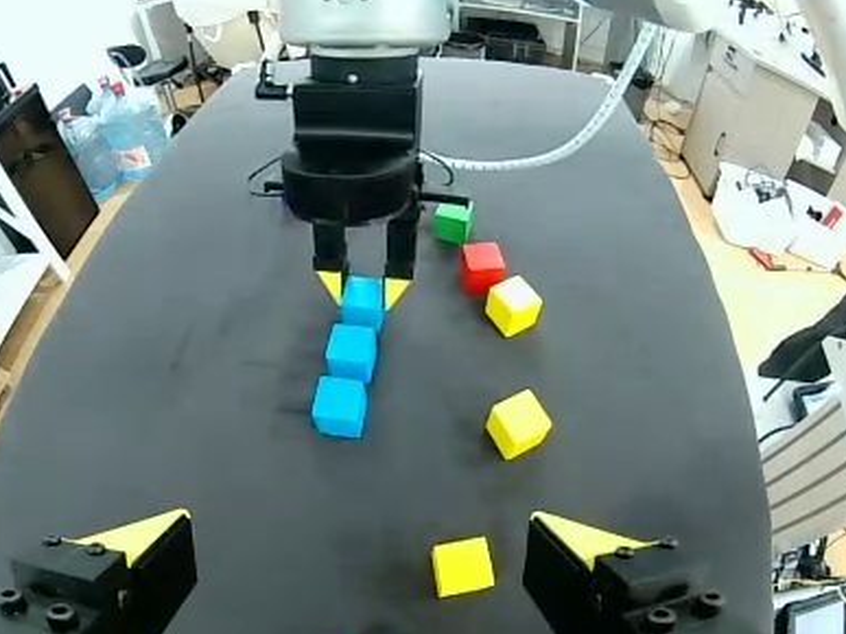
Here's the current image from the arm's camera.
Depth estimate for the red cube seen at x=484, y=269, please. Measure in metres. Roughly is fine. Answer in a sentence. Along the camera's viewing axis, the red cube seen at x=484, y=269 is 0.36 metres out.
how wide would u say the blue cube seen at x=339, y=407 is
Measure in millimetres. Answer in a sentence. The width of the blue cube seen at x=339, y=407 is 35 millimetres.
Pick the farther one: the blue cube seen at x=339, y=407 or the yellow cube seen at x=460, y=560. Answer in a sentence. Depth comparison of the blue cube seen at x=339, y=407 and the yellow cube seen at x=460, y=560: the farther is the blue cube.
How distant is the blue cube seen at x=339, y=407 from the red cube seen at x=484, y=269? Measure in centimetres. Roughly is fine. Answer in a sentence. As the crow flies, the red cube seen at x=484, y=269 to the blue cube seen at x=339, y=407 is 16 centimetres.
